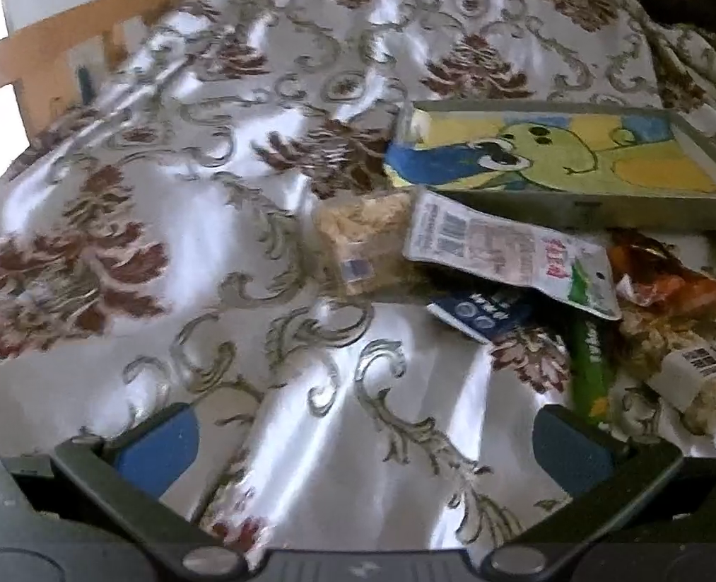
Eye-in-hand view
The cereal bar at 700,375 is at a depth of 25.7 cm.
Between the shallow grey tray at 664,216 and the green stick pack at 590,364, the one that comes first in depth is the green stick pack.
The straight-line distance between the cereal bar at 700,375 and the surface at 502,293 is 14.2 cm.
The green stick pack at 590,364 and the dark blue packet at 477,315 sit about 8.1 cm from each other.
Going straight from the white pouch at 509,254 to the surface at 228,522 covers 25.3 cm.
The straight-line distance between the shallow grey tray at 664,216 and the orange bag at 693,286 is 11.2 cm.
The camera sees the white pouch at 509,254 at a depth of 35.6 cm.
